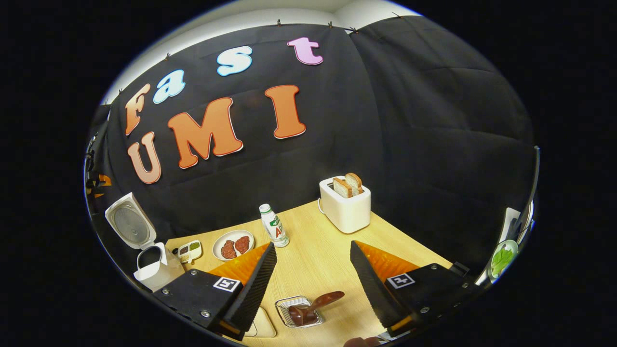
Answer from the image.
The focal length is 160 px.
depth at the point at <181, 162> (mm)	569
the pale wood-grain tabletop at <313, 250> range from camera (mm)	467
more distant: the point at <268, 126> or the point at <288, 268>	point at <268, 126>
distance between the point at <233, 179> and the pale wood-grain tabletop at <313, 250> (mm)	521
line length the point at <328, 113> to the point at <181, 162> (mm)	800
